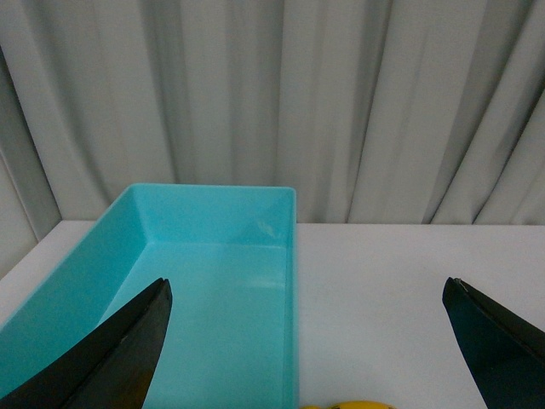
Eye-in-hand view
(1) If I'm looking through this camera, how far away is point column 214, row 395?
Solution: Its depth is about 0.326m.
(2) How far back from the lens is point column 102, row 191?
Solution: Point column 102, row 191 sits about 0.554m away.
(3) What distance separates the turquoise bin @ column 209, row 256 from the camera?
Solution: It's roughly 0.502m from the lens.
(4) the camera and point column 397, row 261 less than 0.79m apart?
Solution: Yep
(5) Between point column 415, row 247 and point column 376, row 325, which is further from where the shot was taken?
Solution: I think point column 415, row 247.
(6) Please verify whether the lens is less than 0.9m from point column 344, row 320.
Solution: Yep
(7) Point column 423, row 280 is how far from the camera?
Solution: That's 0.471m.
